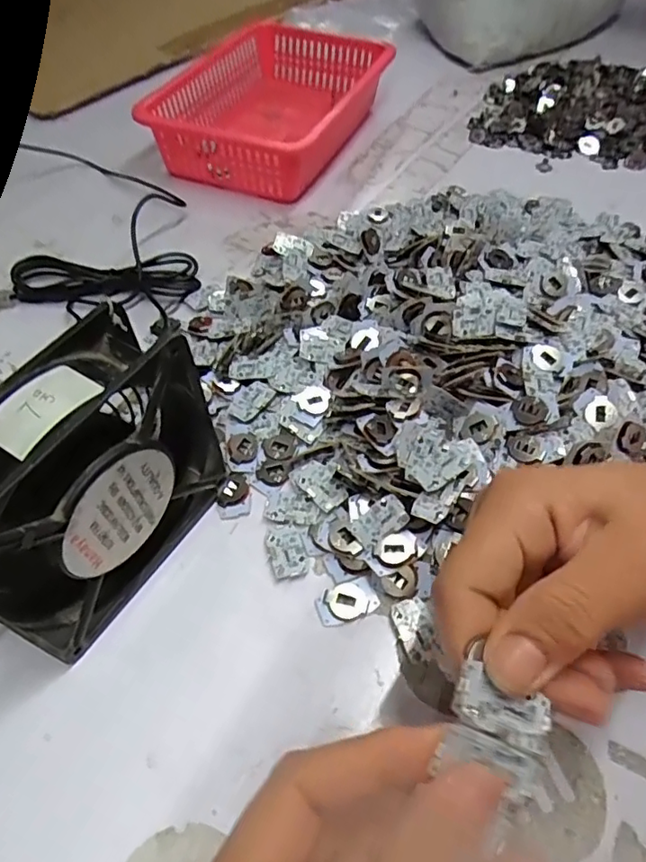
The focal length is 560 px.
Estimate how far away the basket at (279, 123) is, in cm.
55.1
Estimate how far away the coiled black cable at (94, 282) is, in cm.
42.5
